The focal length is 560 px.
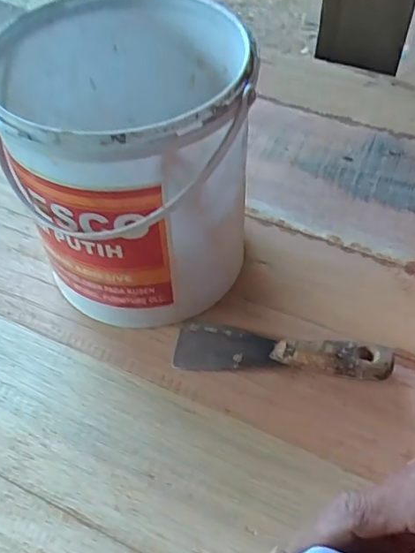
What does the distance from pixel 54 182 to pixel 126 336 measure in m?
0.154

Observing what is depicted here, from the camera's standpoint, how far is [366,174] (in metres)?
0.573

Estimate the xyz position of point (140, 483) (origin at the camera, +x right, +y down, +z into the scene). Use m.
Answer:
(-0.046, 0.143, 0.378)

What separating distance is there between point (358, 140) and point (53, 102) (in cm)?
31.4

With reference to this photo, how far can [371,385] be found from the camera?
0.419 metres

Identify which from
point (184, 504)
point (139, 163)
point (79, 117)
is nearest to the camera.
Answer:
point (139, 163)

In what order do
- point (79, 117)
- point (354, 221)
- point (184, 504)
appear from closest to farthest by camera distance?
point (184, 504), point (79, 117), point (354, 221)

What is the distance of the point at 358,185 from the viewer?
566mm

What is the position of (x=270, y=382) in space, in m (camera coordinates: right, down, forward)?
(0.049, 0.081, 0.425)

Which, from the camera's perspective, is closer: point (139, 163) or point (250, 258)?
point (139, 163)

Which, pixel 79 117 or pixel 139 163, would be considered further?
pixel 79 117

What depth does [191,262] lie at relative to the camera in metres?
0.425

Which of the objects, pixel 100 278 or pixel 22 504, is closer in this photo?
pixel 22 504

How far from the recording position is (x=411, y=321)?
0.459 metres

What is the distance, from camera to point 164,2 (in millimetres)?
427

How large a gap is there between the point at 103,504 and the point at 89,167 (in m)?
0.222

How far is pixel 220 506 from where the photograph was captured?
368 millimetres

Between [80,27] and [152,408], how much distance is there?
11.65 inches

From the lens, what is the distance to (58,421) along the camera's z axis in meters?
0.409

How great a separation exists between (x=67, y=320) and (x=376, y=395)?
0.256m

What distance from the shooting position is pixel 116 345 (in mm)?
452

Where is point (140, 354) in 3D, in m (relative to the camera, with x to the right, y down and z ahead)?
(-0.054, 0.063, 0.444)

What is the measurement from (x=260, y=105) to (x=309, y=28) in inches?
81.25
